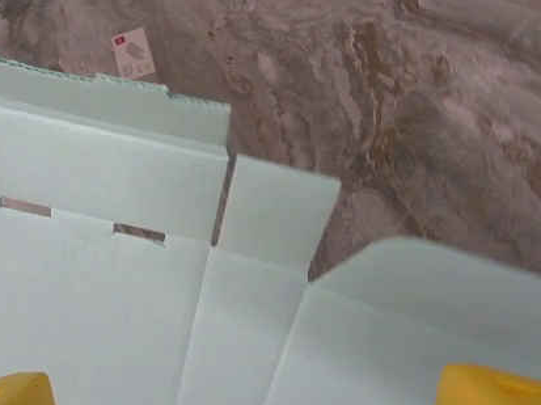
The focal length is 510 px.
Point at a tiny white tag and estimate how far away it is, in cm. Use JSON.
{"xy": [130, 46], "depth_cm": 44.2}
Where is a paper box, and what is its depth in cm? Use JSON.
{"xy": [198, 361], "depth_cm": 22.5}
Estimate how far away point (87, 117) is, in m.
0.170
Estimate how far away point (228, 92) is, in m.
0.423
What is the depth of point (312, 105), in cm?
40.5
